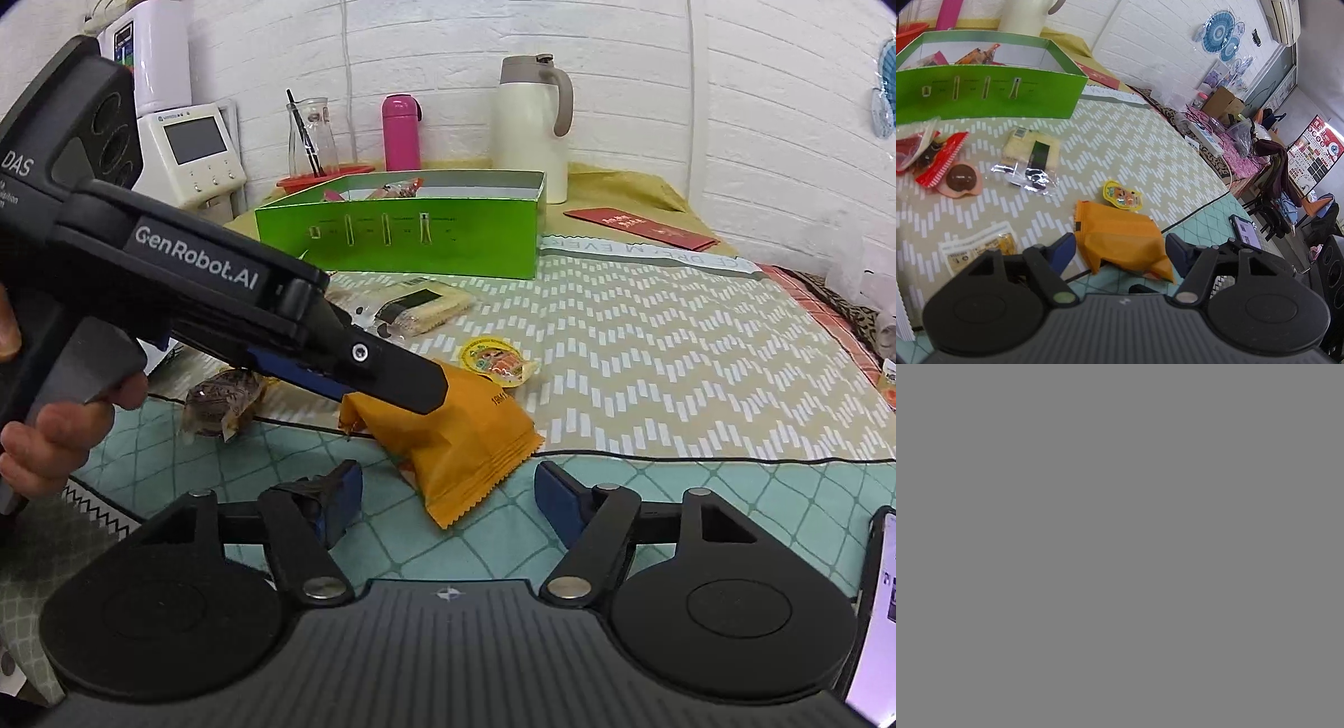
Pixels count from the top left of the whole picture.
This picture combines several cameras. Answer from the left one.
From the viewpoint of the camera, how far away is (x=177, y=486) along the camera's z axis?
0.162 metres

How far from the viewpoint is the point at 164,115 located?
568 mm

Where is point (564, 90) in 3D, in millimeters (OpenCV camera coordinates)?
(168, -401, 502)

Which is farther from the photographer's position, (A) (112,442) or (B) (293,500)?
(A) (112,442)

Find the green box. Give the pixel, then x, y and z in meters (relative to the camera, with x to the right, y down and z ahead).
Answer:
(402, 235), at (-0.040, -0.111, 0.347)

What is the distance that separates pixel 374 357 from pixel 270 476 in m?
0.092

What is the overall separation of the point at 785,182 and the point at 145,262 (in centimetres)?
96.7

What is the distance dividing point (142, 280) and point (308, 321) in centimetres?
4.1

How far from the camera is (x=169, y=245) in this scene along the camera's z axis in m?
0.073

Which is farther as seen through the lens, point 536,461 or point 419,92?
point 419,92

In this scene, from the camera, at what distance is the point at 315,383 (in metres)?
0.184

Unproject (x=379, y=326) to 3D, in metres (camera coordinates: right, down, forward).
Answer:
(-0.044, -0.024, 0.264)

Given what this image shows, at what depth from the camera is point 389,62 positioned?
64.7 centimetres

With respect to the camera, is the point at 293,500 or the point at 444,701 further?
the point at 293,500

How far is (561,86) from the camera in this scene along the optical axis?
50.0 cm

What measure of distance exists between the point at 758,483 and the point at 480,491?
129mm

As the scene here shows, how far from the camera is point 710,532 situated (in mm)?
74

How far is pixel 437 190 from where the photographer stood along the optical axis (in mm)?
515
